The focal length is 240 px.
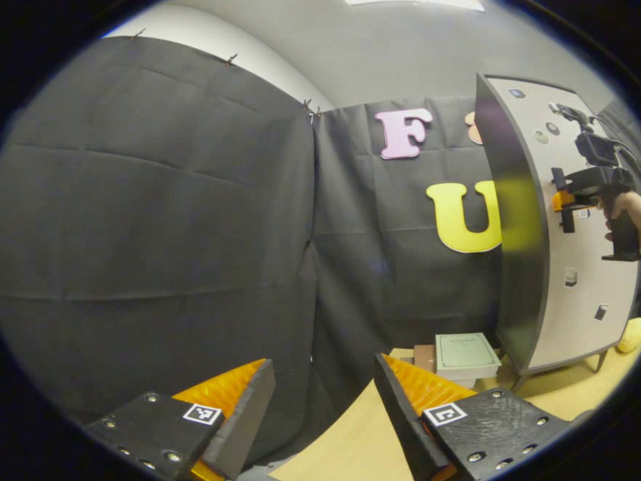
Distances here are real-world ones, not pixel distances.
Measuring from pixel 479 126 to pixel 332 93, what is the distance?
219.4 centimetres

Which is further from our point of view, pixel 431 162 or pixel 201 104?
pixel 431 162

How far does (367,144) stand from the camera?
40.72 inches

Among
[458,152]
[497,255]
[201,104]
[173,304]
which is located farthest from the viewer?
[458,152]

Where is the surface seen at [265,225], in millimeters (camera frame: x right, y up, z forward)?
(-201, 63, 812)

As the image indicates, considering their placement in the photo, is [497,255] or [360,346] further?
[360,346]

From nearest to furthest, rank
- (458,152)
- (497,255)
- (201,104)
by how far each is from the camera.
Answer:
1. (201,104)
2. (497,255)
3. (458,152)

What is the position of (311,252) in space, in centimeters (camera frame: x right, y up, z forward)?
(-4.0, -5.8, 101.3)

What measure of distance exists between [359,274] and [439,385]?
0.89 m

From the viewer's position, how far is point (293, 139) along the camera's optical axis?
101.8cm

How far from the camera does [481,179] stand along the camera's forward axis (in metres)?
0.79

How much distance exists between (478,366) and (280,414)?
76.7 cm

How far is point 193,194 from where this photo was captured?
0.59 meters

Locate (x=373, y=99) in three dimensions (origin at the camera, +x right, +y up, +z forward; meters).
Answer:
(0.611, 1.905, 2.188)

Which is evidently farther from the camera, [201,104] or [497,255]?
[497,255]

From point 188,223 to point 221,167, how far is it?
24.5 cm

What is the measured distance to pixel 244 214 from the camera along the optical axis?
73.5 centimetres

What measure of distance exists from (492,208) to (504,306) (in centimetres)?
46.2

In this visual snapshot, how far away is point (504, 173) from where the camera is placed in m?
0.49

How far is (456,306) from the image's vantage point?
2.598 feet

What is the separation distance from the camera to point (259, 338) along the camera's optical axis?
70.0cm

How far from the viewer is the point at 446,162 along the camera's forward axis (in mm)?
877

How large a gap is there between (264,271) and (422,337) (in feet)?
2.41
